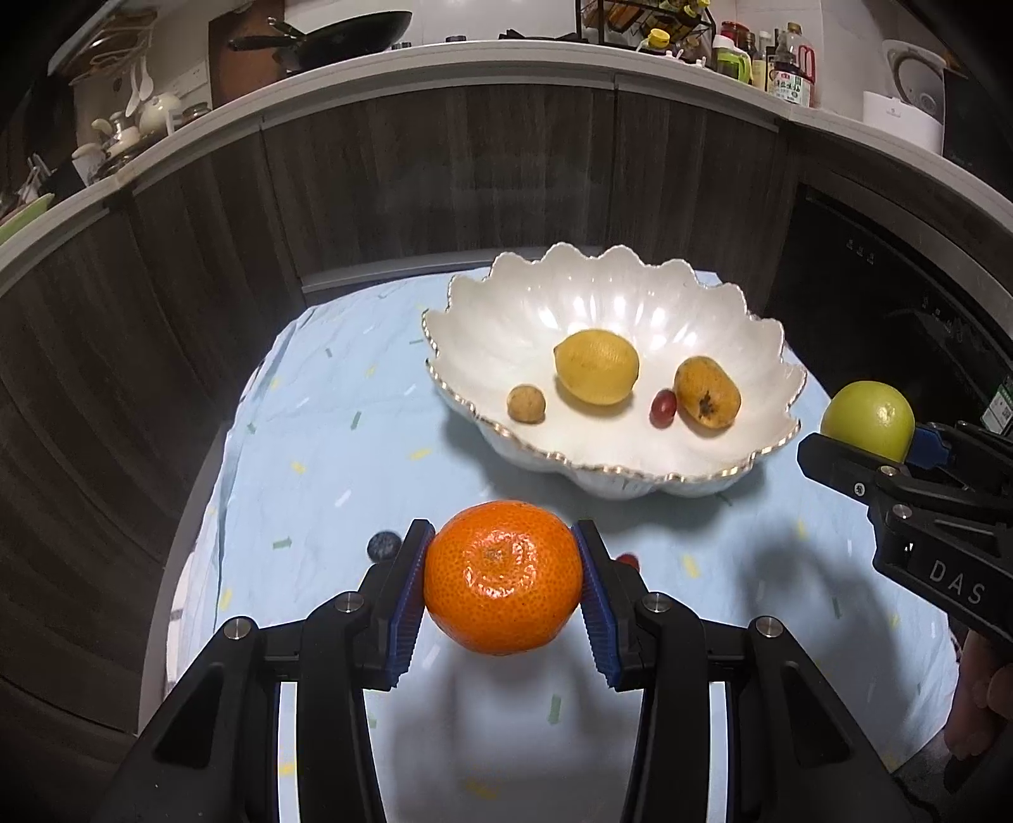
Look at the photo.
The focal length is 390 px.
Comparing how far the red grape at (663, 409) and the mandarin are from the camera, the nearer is the mandarin.
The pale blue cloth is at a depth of 268 mm.
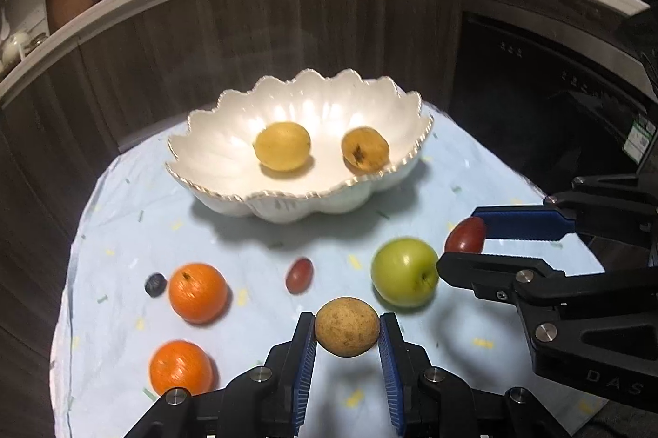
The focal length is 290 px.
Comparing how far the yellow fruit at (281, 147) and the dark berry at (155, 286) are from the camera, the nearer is the dark berry.
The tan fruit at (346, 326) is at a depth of 105 mm.
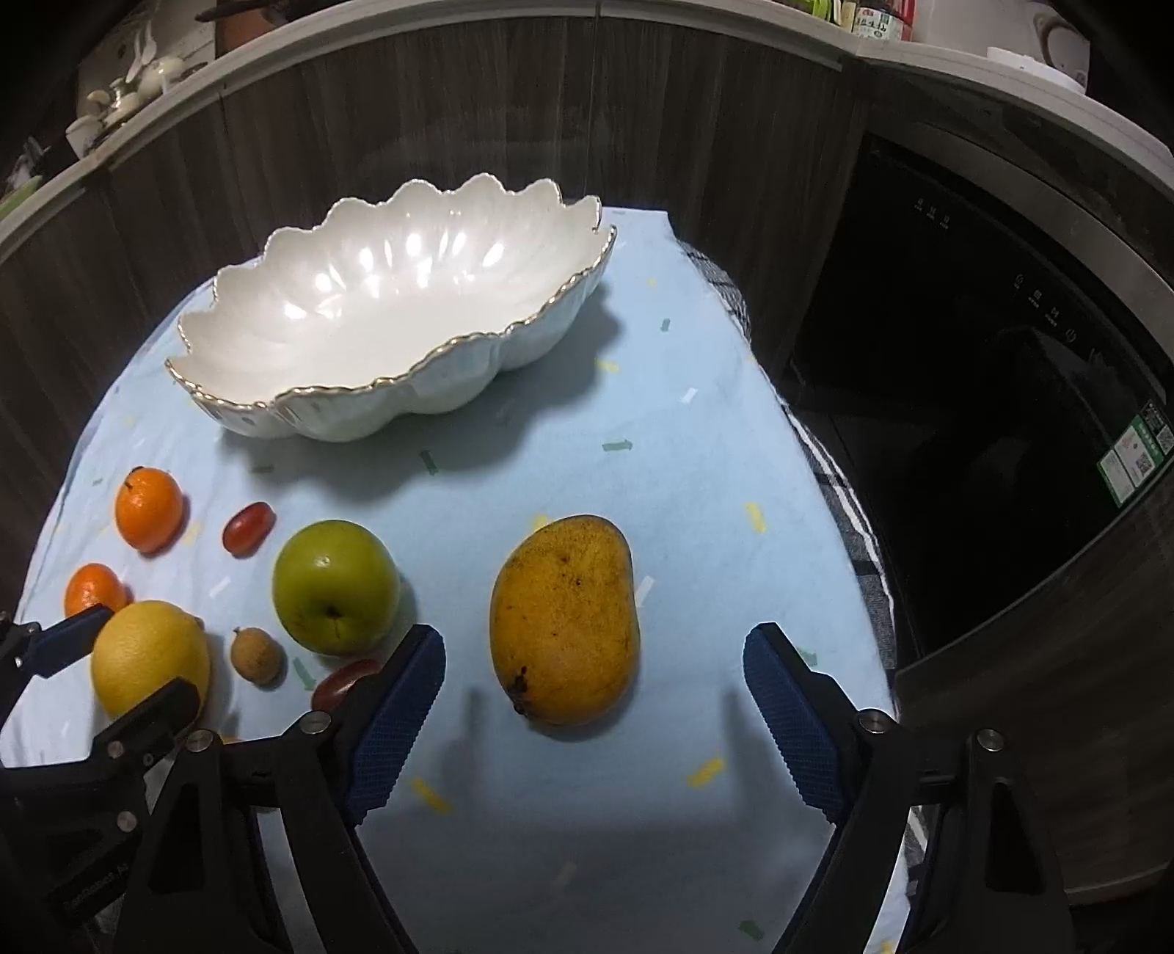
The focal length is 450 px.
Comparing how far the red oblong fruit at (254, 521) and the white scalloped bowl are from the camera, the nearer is the red oblong fruit.
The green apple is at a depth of 123 mm.
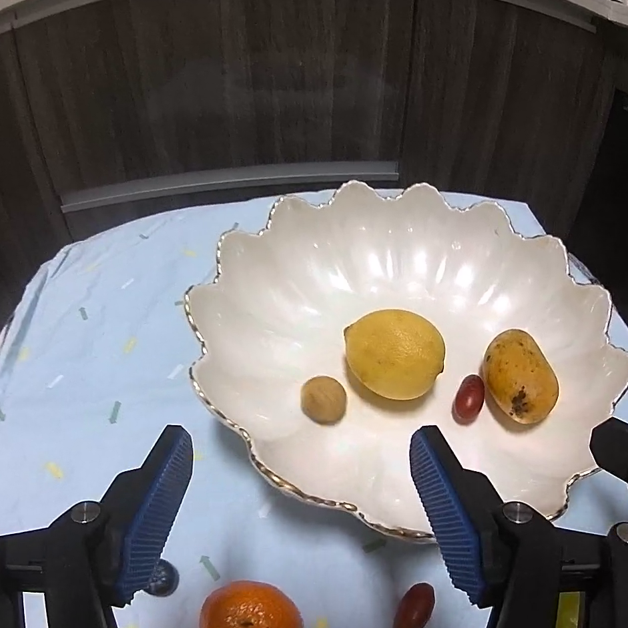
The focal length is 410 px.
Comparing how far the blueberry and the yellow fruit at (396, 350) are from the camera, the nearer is the blueberry.
